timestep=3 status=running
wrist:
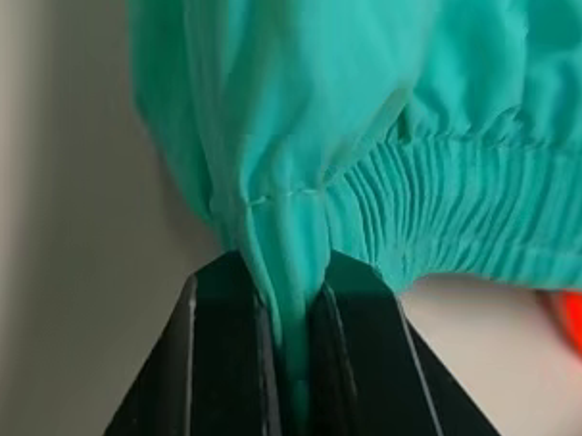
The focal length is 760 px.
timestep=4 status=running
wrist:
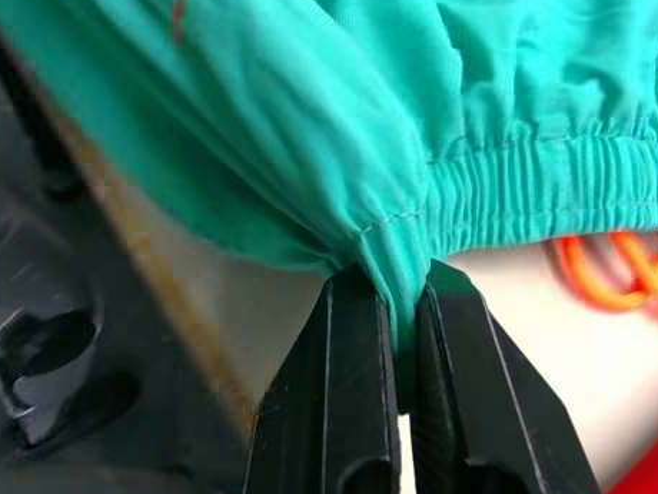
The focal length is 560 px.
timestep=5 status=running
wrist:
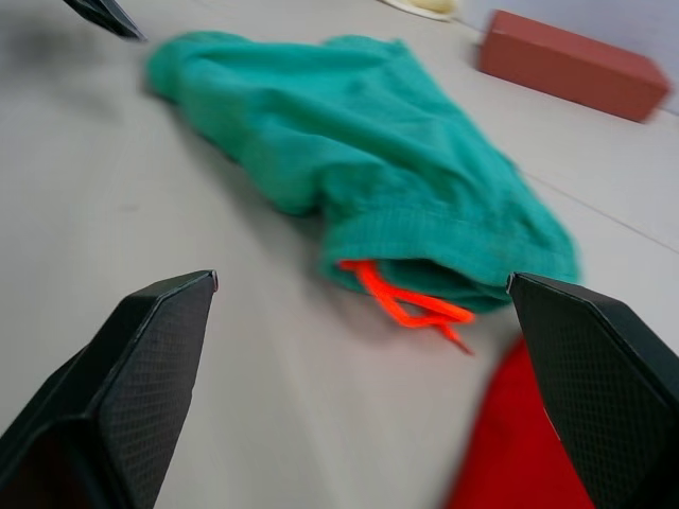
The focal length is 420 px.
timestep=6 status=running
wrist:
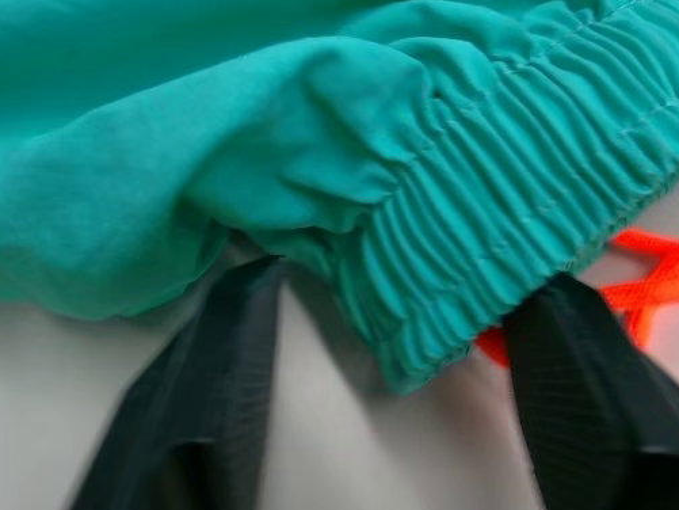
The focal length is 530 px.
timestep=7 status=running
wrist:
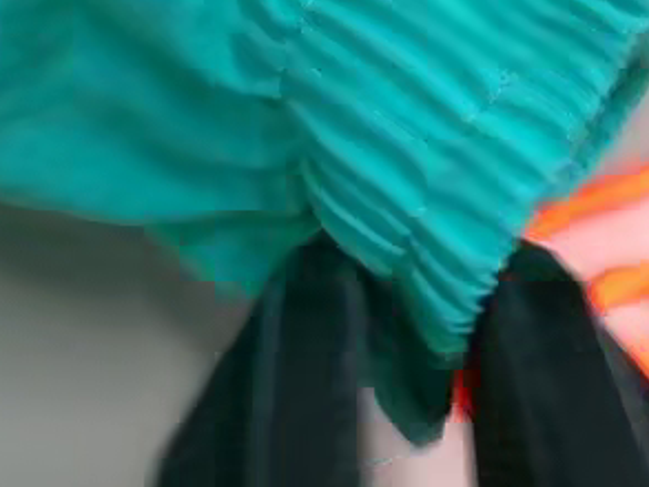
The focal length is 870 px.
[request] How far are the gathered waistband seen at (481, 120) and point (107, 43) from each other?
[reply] 4.5 cm.
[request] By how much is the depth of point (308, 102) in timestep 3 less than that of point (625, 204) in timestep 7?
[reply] 6.1 cm.
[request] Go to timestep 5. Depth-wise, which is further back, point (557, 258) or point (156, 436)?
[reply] Point (557, 258).
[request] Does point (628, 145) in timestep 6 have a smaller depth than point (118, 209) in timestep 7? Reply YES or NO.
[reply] YES.
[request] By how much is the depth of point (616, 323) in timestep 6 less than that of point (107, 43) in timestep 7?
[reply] 3.1 cm.
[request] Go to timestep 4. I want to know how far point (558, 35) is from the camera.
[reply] 12.7 cm.
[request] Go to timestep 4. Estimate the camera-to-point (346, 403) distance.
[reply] 6.3 cm.
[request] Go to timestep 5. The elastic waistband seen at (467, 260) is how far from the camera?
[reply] 20.0 cm.
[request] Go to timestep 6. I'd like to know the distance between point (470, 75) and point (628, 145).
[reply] 2.5 cm.
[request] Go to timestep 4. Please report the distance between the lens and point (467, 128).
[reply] 11.4 cm.
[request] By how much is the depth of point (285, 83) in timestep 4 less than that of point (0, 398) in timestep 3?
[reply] 2.9 cm.
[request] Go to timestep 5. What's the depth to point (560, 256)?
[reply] 21.3 cm.
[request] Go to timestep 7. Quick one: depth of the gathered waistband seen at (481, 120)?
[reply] 8.1 cm.
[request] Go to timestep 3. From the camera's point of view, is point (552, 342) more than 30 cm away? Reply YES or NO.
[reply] NO.
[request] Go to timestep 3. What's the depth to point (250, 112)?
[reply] 8.6 cm.
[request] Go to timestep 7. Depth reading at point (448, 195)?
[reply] 8.0 cm.
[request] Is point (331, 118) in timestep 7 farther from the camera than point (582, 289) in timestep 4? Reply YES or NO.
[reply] NO.
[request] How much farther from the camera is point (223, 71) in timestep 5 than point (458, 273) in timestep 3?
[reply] 14.2 cm.
